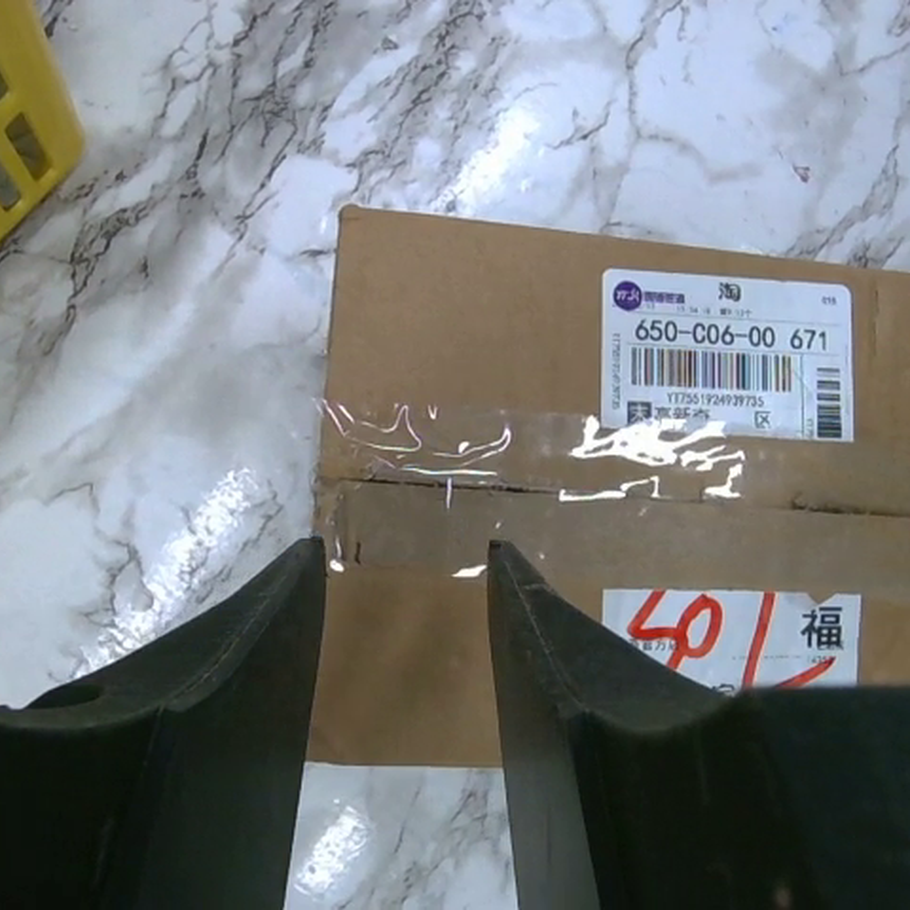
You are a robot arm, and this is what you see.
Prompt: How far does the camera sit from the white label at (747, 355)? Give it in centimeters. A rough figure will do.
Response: 21 centimeters.

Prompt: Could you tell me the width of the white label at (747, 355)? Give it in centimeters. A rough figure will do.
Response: 4 centimeters.

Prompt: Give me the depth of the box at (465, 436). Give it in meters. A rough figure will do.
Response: 0.19 meters.

